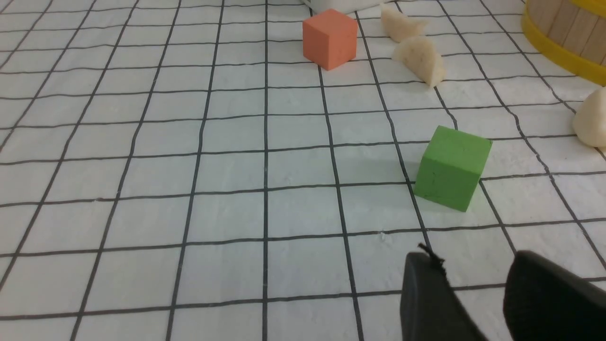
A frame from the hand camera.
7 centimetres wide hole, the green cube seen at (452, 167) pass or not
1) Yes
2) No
1
